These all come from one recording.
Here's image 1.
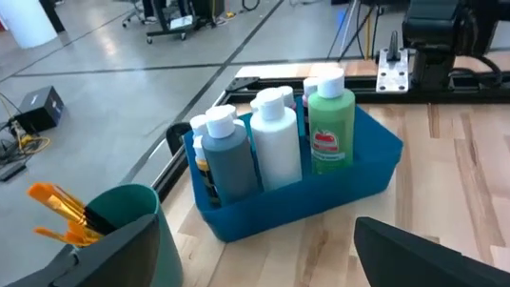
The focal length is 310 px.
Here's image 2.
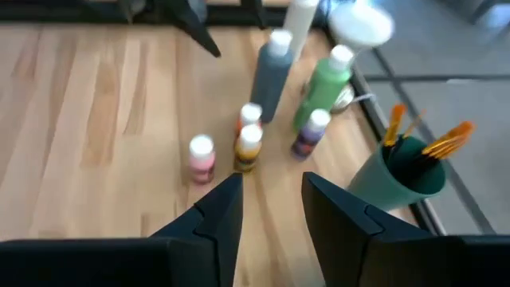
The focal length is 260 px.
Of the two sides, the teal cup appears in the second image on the right.
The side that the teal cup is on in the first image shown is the left.
